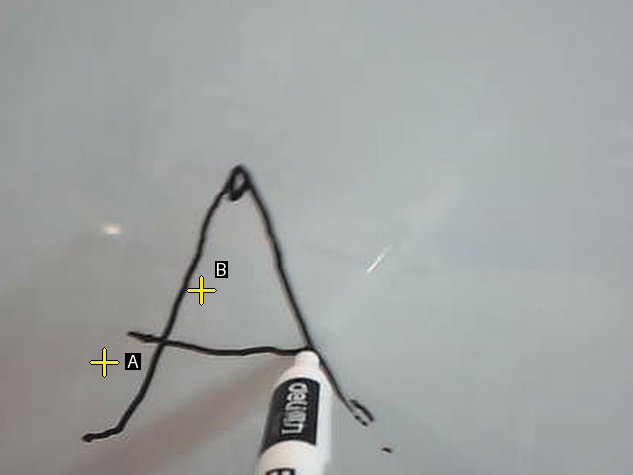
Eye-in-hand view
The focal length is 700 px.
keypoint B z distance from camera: 0.197 m.
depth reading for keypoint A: 0.213 m.
